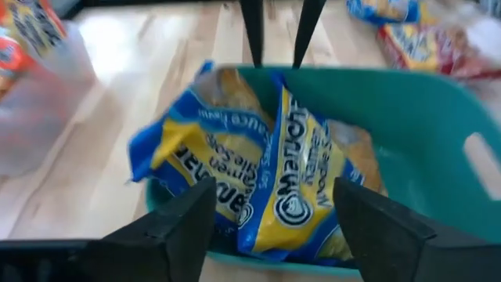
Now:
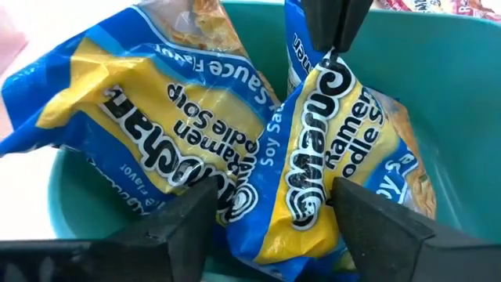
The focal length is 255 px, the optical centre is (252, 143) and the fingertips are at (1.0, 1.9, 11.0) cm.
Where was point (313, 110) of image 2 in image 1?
[288, 148]
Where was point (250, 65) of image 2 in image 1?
[258, 116]
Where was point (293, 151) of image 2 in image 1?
[279, 175]
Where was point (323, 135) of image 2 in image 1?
[297, 162]
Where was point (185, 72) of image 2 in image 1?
[217, 124]
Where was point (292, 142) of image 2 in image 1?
[279, 170]
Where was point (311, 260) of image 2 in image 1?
[294, 248]
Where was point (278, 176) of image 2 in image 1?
[270, 193]
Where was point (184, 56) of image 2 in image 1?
[215, 114]
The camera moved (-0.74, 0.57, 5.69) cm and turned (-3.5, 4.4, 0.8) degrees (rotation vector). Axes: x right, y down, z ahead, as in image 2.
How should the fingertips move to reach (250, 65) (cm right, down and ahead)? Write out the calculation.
Match in image 1: (258, 116)
Lens distortion: small
Corrected for the turn = (258, 116) rotated by (3.5, -4.4, -0.8) degrees = (238, 100)
Disparity in y = 100 - 65 = 35 px
Pixels from centre = 100 - 143 = -43 px
Depth = (focal length · move down - pixels from centre · move ahead) / disparity = (255 · 0.57 - (-43) · 5.69) / 35 = (145.35 - (-244.67)) / 35 = 390.02 / 35 = 11.1 cm
Right of the camera = (x - centre x) · depth / focal length = (250 - 252) · 11.1 / 255 = -0.1 cm
Down from the camera = (y - centre y) · depth / focal length = (65 - 143) · 11.1 / 255 = -3.4 cm
Offset = (right, down, depth) - fingertips = (-0.1, -3.4, 11.1) - (1.0, 1.9, 11.0) = (-1.1, -5.3, 0.1) cm
Between the fingers? no
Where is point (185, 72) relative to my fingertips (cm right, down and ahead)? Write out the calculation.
Match in image 1: (217, 124)
Lens distortion: small
Corrected for the turn = (217, 124) rotated by (3.5, -4.4, -0.8) degrees = (196, 109)
Disparity in y = 109 - 72 = 37 px
Pixels from centre = 109 - 143 = -34 px
Depth = (focal length · move down - pixels from centre · move ahead) / disparity = (255 · 0.57 - (-34) · 5.69) / 37 = (145.35 - (-193.46)) / 37 = 338.81 / 37 = 9.2 cm
Right of the camera = (x - centre x) · depth / focal length = (185 - 252) · 9.2 / 255 = -2.4 cm
Down from the camera = (y - centre y) · depth / focal length = (72 - 143) · 9.2 / 255 = -2.6 cm
Offset = (right, down, depth) - fingertips = (-2.4, -2.6, 9.2) - (1.0, 1.9, 11.0) = (-3.4, -4.5, -1.8) cm
Between the fingers? no
